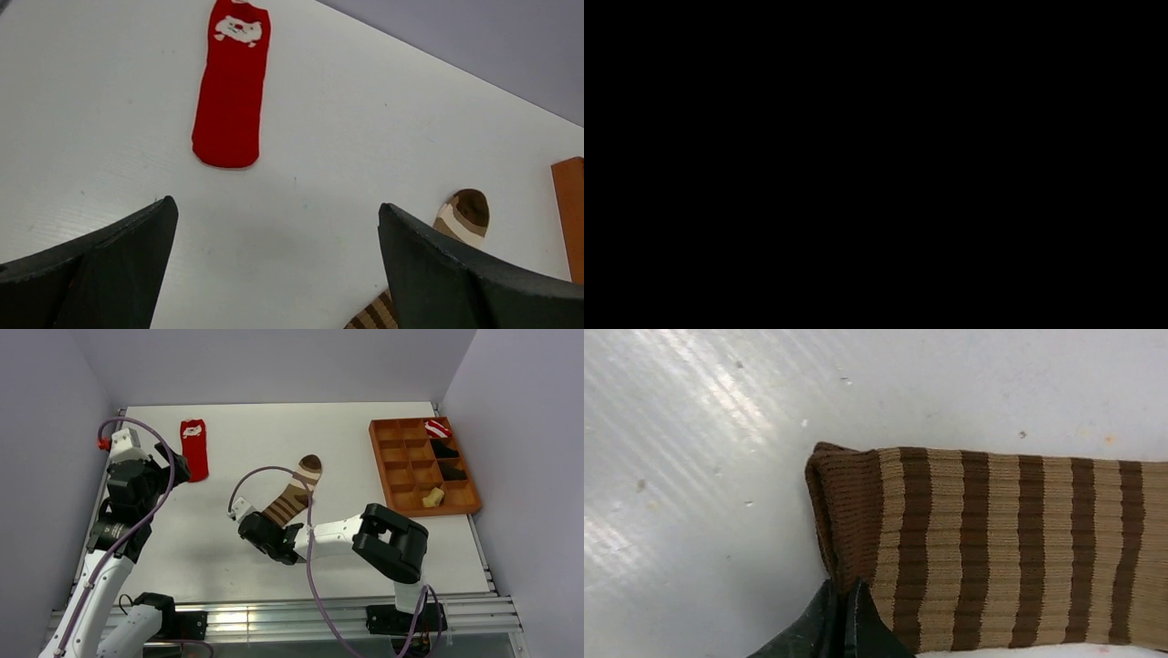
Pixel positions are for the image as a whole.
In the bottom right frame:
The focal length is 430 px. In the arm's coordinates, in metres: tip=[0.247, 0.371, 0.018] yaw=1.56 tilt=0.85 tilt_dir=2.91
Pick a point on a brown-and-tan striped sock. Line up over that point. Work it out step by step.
Brown-and-tan striped sock: at (1004, 553)
Spot straight below the gripper: (842, 589)
Offset right in the picture ≈ 0.064 m
Offset up in the picture ≈ 0.013 m
Picture right, in the arm's axes = (cos(yaw), sin(yaw)) = (cos(1.56), sin(1.56)) = (0.011, 1.000)
Picture up, in the arm's axes = (-sin(yaw), cos(yaw)) = (-1.000, 0.011)
Move = offset right × picture right + offset up × picture up = 0.064 × (0.011, 1.000) + 0.013 × (-1.000, 0.011) = (-0.012, 0.064) m
Target = tip + move = (0.247, 0.371) + (-0.012, 0.064) = (0.235, 0.435) m
Length of the move = √((-0.012)² + 0.064²) = 0.065 m
Lined up to begin with (within 0.02 m)? 0.065 ≥ 0.02, so no
